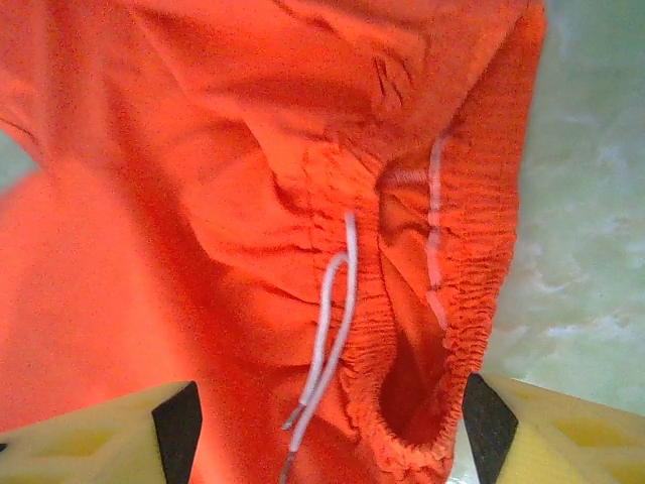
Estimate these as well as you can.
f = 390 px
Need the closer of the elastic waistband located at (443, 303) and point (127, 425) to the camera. Comparing how far the elastic waistband located at (443, 303) and point (127, 425) are from the camera, the nearer is point (127, 425).
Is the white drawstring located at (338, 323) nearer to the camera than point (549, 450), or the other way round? Of point (549, 450) and the white drawstring located at (338, 323), the one in front from the camera's view is point (549, 450).
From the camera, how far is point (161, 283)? Looking through the camera, point (161, 283) is about 27.3 centimeters away.
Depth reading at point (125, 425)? The estimated depth of point (125, 425) from the camera is 7.0 centimeters.
